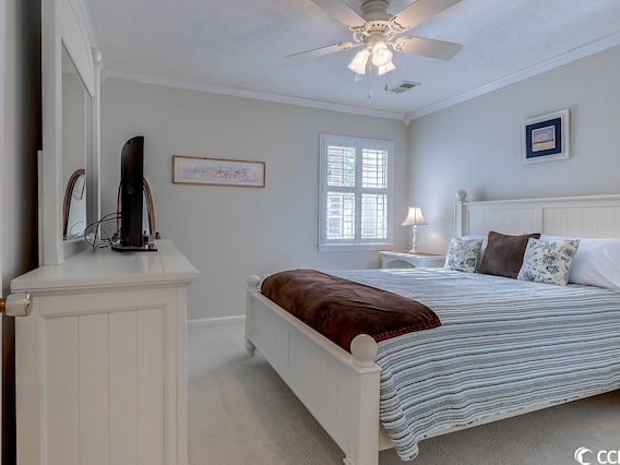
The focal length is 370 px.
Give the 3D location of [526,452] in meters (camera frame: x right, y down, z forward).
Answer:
(1.08, 1.09, 1.87)

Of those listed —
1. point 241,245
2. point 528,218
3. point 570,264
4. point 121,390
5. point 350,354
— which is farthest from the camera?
point 241,245

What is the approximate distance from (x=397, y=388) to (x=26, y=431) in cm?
129

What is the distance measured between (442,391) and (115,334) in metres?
1.36

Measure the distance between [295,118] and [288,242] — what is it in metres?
1.46

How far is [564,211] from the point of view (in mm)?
3150

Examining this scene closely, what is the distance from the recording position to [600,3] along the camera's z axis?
2.43 metres

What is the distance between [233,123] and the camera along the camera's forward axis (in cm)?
402

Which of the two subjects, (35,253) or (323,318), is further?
(323,318)

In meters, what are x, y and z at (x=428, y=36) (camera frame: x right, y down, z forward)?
(0.90, -1.50, 2.84)

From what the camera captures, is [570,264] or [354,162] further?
[354,162]

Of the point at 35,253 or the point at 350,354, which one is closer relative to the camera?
the point at 35,253

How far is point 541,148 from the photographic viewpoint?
11.2 ft

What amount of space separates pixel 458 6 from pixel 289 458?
2.84 m

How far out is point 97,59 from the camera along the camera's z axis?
210 cm

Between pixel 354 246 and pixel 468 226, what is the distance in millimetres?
1343

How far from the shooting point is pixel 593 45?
9.79ft

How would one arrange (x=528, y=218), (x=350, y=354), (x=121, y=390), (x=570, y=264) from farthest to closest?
1. (x=528, y=218)
2. (x=570, y=264)
3. (x=350, y=354)
4. (x=121, y=390)

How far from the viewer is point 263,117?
416 cm

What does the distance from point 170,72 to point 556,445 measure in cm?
404

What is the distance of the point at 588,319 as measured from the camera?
85.0 inches

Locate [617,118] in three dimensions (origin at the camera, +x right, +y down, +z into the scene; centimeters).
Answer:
(235, -88, 290)

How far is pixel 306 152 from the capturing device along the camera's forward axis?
440 cm
